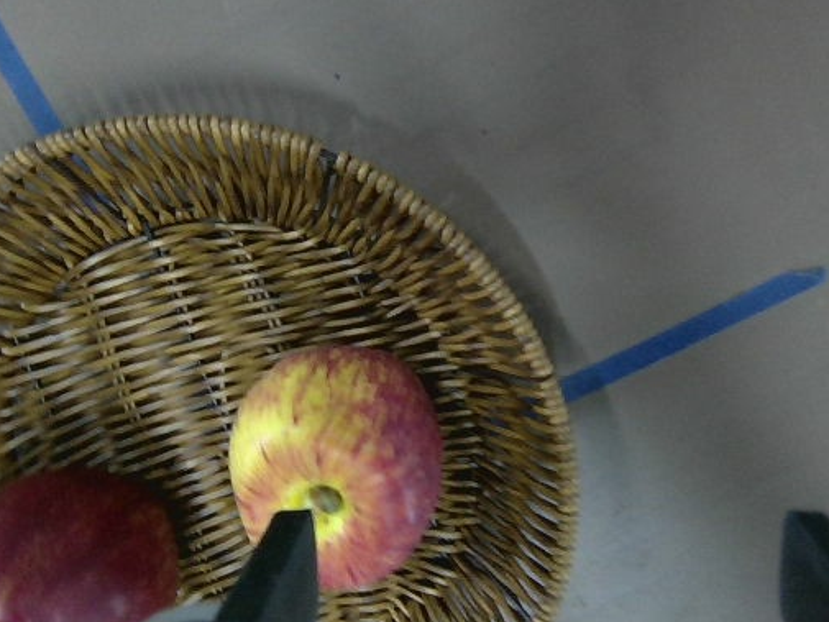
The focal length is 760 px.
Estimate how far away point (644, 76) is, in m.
0.25
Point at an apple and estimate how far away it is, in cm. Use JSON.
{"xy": [335, 434], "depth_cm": 21.7}
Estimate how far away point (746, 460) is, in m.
0.28
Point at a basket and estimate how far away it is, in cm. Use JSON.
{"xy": [133, 265], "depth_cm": 25.6}
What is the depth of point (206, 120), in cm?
22.6
